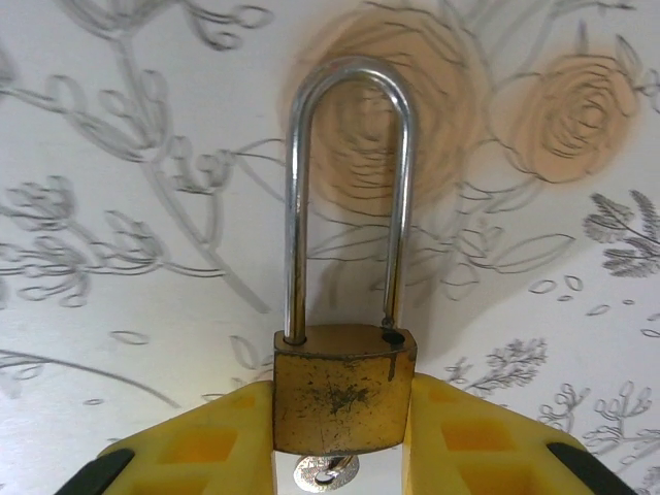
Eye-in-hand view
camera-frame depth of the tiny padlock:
3 inches
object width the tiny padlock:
1 inch
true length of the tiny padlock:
3 inches
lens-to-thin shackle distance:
3 inches
